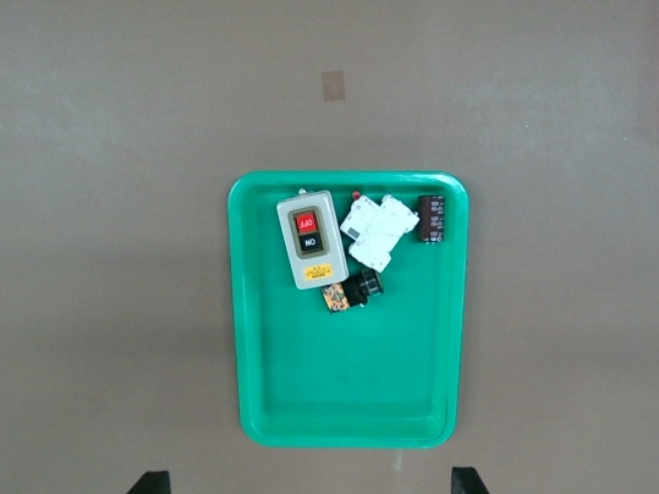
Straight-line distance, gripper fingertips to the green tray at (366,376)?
The fingertips are 43.2 centimetres from the green tray at (366,376).

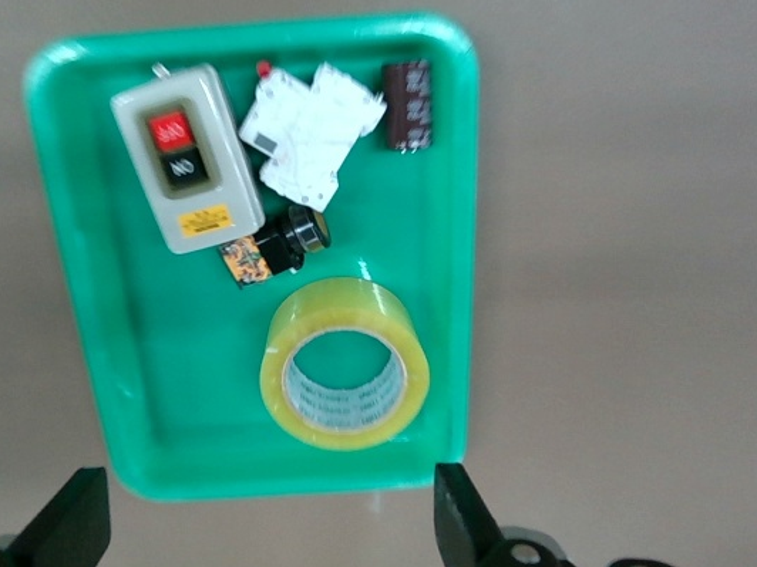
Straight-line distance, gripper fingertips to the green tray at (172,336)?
The fingertips are 25.6 centimetres from the green tray at (172,336).

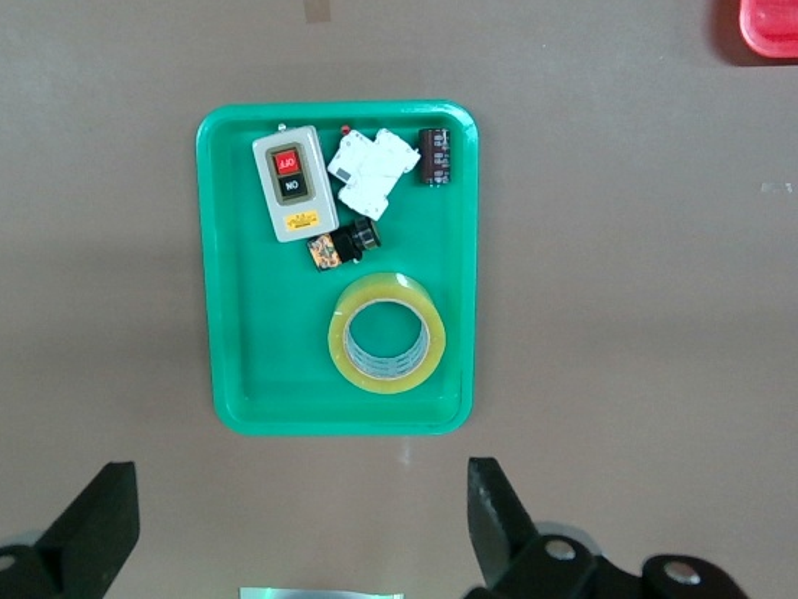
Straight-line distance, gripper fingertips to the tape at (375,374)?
The fingertips are 39.0 centimetres from the tape at (375,374).

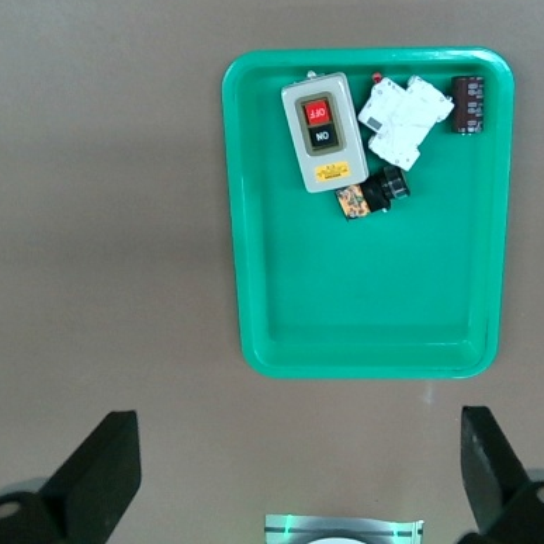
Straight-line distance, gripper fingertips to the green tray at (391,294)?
The fingertips are 41.4 centimetres from the green tray at (391,294).

